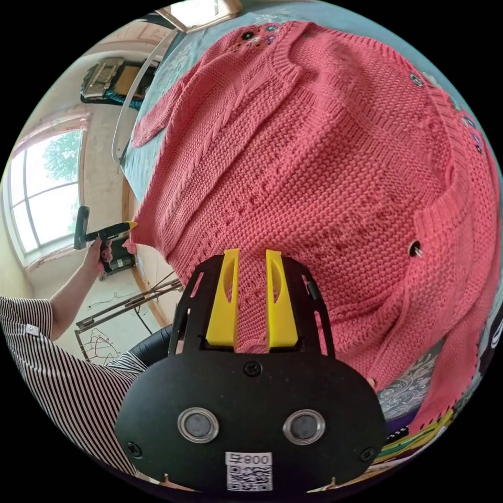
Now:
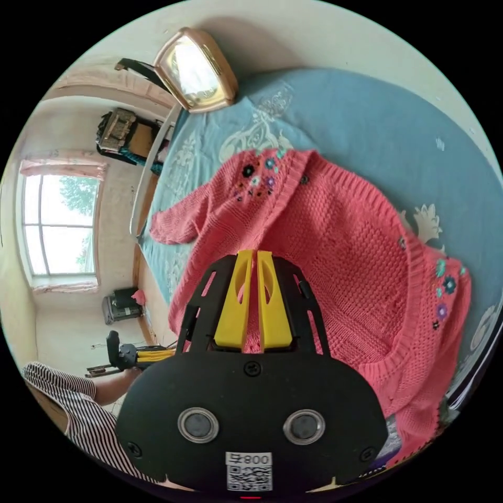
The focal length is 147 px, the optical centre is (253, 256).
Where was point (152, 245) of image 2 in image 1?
[133, 157]
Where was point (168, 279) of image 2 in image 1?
[147, 178]
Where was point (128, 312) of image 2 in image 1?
[121, 264]
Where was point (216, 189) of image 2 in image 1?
[212, 52]
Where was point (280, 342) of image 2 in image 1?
on the gripper
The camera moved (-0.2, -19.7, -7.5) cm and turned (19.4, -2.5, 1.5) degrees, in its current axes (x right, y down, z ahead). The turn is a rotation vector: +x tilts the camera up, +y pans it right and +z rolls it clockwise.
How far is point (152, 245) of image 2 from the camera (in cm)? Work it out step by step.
Same point in image 1: (133, 157)
Lens distortion: too large to triangulate
Estimated depth ~ 63.6 cm
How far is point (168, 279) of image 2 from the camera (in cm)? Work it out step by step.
Same point in image 1: (147, 178)
Lens distortion: too large to triangulate
Estimated depth ~ 53.4 cm
